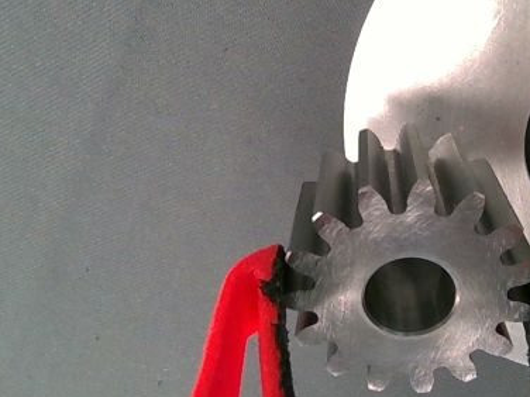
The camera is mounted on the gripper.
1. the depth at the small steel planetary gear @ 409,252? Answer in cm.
Around 9 cm.
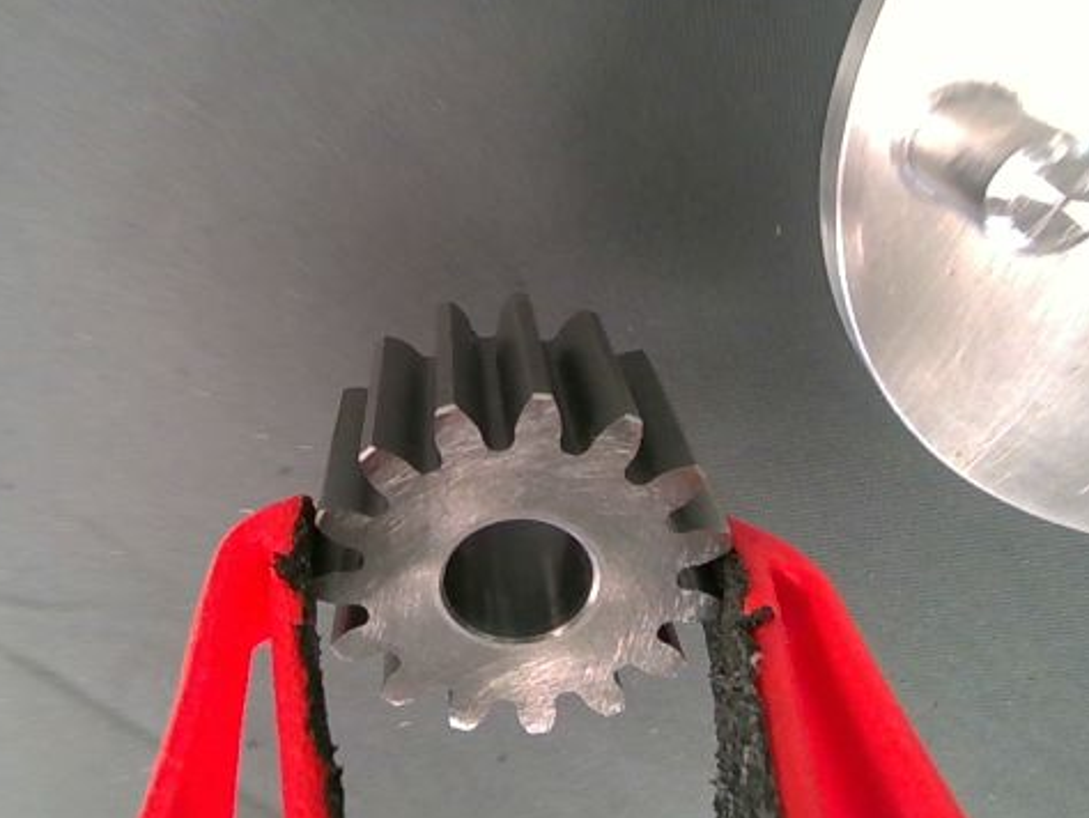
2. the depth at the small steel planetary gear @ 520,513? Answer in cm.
Around 9 cm.
